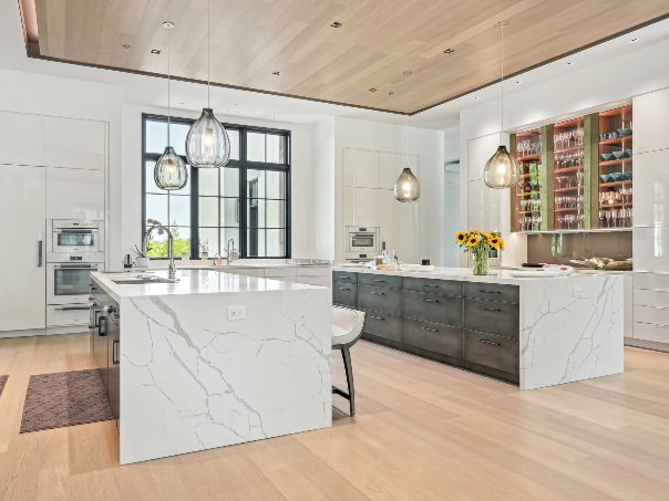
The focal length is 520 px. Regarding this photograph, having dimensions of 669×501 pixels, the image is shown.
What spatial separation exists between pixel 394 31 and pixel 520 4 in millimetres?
1035

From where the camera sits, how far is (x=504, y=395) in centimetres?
378

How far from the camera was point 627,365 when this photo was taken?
485cm

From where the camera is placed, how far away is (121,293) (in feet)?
8.46

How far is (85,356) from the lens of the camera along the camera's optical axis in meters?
4.71

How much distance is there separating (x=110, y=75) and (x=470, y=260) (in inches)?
212

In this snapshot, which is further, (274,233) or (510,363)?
(274,233)

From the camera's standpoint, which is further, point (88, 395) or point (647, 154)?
point (647, 154)

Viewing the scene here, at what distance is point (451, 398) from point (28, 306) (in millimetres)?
4569

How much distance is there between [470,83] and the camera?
6477 mm

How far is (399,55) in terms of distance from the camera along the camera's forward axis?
5.37 meters

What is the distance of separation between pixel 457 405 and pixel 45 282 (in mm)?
4571

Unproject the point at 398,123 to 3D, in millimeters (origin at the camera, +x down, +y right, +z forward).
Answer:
(-2059, 1001, 8503)

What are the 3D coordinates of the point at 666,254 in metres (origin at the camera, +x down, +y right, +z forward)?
(0.03, 3.19, 5.42)

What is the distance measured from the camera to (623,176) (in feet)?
19.7

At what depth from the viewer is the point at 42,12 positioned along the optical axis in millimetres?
4056

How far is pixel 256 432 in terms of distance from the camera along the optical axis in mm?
2792

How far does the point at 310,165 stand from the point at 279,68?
2.88 metres

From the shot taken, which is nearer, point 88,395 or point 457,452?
point 457,452

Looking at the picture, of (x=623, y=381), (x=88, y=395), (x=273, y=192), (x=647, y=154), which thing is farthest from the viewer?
(x=273, y=192)

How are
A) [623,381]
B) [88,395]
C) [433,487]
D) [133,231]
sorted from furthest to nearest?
[133,231]
[623,381]
[88,395]
[433,487]

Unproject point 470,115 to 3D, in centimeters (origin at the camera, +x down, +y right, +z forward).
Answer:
(-192, 190, 758)

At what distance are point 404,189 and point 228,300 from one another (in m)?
3.38
